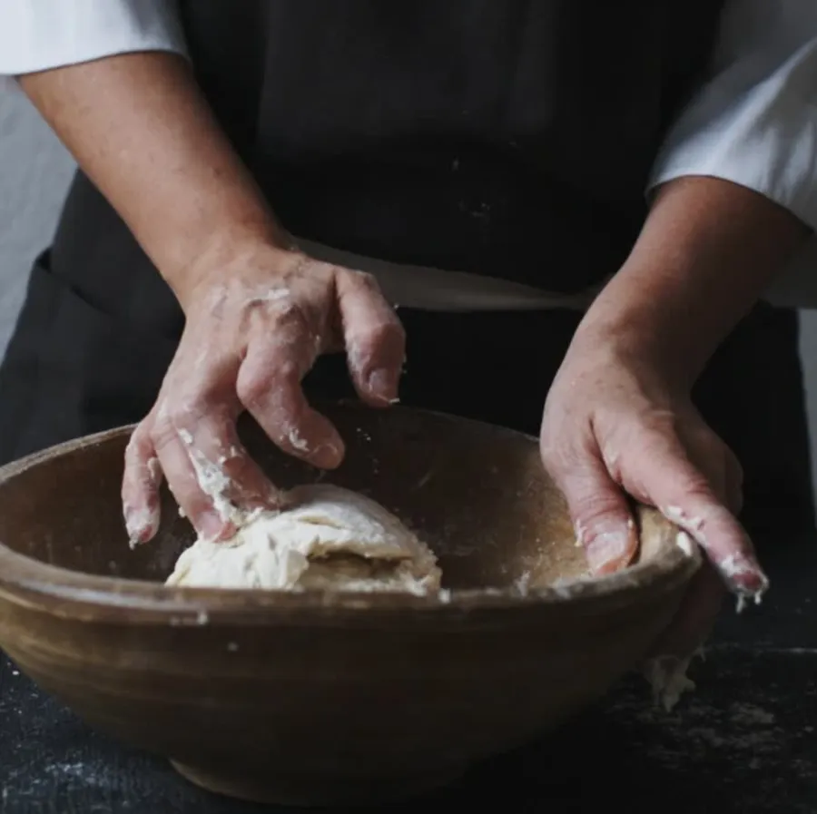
Give me the depth of the bread dough near 316,549. In centimetres, please. Number only. -> 120
